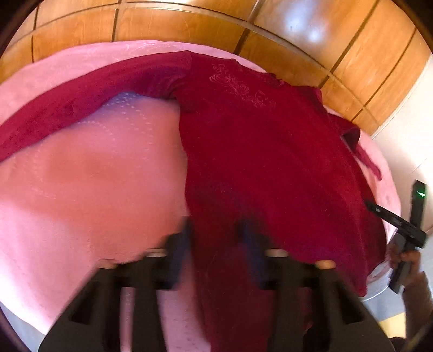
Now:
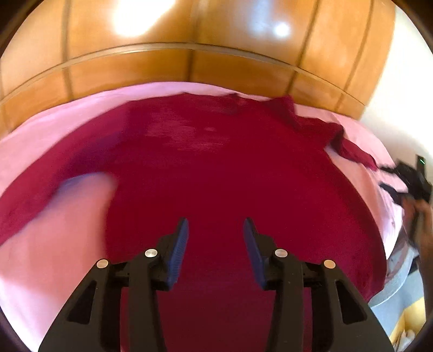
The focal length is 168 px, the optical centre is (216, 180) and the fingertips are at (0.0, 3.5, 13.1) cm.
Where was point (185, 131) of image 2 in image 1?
[241, 87]
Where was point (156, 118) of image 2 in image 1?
[216, 70]
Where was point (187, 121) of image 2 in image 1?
[242, 81]
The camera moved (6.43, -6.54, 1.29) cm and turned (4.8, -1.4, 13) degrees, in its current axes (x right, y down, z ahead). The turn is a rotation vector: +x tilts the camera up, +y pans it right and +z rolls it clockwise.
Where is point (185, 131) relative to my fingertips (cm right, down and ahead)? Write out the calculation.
In image 1: (241, 87)
Lens distortion: noticeable, but triangulation still works here
Without the rotation = (241, 87) rotated by (-4.8, 1.4, -13) degrees = (225, 101)
Parallax in x = 225 − 185 = 40 px
Pixels from centre = 225 − 216 = 9 px
Depth = (focal length × move right − pixels from centre × move ahead) ÷ parallax = (168 × 6.43 − 9 × 1.29) ÷ 40 = (1080.24 − 11.61) ÷ 40 = 1068.63 ÷ 40 = 26.7 cm
Right of the camera ≈ -5.2 cm
Down from the camera ≈ -8.3 cm
Offset = (right, down, depth) − fingertips = (-5.2, -8.3, 26.7) − (0.0, 3.5, 13.1) = (-5.2, -11.8, 13.6) cm
Between the fingers? no
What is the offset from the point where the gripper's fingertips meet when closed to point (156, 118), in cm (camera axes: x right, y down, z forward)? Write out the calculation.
In image 1: (216, 70)
Lens distortion: noticeable, but triangulation still works here
Without the rotation = (216, 70) rotated by (-4.8, 1.4, -13) degrees = (198, 91)
Parallax in x = 198 − 156 = 42 px
Pixels from centre = 198 − 216 = -18 px
Depth = (focal length × move right − pixels from centre × move ahead) ÷ parallax = (168 × 6.43 − (-18) × 1.29) ÷ 42 = (1080.24 − (-23.22)) ÷ 42 = 1103.46 ÷ 42 = 26.3 cm
Right of the camera ≈ -10.4 cm
Down from the camera ≈ -10.7 cm
Offset = (right, down, depth) − fingertips = (-10.4, -10.7, 26.3) − (0.0, 3.5, 13.1) = (-10.4, -14.2, 13.2) cm
Between the fingers? no
